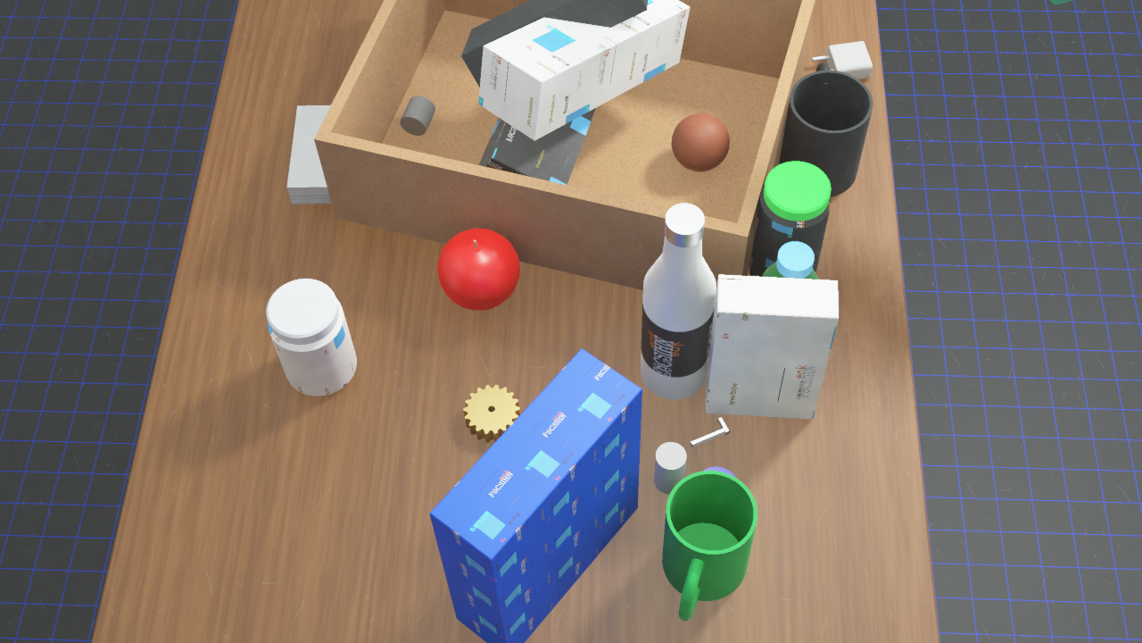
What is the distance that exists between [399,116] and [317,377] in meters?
0.332

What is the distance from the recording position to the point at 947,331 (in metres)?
2.176

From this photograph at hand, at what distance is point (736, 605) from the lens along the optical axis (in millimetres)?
1158

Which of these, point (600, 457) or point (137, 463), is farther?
point (137, 463)

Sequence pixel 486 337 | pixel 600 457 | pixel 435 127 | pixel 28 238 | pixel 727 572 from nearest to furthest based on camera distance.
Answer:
pixel 600 457 → pixel 727 572 → pixel 486 337 → pixel 435 127 → pixel 28 238

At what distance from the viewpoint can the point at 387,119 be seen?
1.422m

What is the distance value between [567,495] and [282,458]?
0.331 meters

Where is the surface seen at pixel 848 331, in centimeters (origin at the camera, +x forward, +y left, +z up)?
(129.5, -25.5, -0.9)

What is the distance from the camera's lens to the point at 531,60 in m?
1.247

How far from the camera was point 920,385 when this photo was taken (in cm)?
212.7

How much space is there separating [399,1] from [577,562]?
58.2cm

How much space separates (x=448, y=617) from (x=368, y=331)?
29.0 centimetres

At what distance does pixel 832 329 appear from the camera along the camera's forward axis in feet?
3.677

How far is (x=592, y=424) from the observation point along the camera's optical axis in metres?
1.015

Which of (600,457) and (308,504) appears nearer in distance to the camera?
(600,457)

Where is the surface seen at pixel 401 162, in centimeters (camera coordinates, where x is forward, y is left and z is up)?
(126.7, 15.2, 14.2)

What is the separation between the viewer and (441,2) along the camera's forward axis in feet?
4.922
